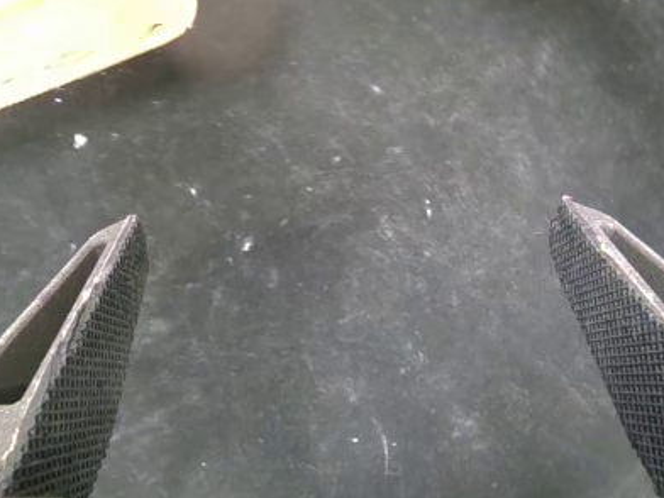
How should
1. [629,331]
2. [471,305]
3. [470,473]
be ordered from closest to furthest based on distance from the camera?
[629,331]
[470,473]
[471,305]

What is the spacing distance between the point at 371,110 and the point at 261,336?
0.14 metres

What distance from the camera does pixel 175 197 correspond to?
0.25 meters

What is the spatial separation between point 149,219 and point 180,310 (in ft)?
0.15

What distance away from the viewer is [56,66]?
0.792 ft

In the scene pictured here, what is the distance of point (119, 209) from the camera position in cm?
24.3

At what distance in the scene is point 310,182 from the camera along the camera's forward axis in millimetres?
276

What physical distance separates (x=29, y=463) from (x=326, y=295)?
195mm

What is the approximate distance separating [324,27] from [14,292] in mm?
210

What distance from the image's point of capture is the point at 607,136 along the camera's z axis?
0.35 m

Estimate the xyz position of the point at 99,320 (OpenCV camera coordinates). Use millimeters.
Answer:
(-41, 13, 93)

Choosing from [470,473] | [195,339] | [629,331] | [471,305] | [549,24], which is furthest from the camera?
[549,24]

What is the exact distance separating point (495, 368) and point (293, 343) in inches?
4.11

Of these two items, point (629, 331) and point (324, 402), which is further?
point (324, 402)

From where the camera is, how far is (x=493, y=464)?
0.26 metres

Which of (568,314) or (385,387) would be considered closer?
(385,387)

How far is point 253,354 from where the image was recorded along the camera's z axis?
9.52 inches

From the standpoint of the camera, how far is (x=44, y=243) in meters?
0.23

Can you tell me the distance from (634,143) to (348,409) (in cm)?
25.7

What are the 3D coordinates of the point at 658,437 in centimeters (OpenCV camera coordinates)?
(5.1, 3.0, 8.8)

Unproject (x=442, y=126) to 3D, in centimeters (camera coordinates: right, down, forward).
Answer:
(6.2, -7.0, 31.3)

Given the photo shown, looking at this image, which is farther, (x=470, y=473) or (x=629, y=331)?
(x=470, y=473)

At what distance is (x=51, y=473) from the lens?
0.247ft
